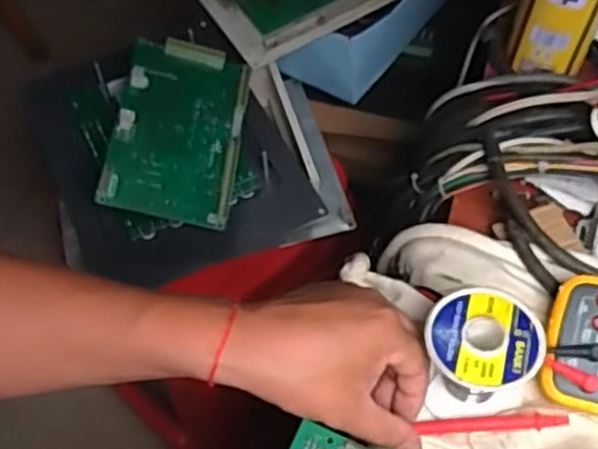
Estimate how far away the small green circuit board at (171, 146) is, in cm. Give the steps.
Opposite edges: (201, 45), (158, 218)
Physical size ≈ 17.1 cm
Apparent size = √((201 - 158)² + (218 - 45)²) = 178 px
Focal length ≈ 720 px
Depth = focal length × physical size / apparent size = 720 × 17.1 / 178 = 69.2 cm
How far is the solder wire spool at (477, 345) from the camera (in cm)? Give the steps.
Opposite edges: (484, 287), (484, 415)
Physical size ≈ 7.7 cm
Apparent size = 415 - 287 = 128 px
Depth = focal length × physical size / apparent size = 720 × 7.7 / 128 = 43.3 cm
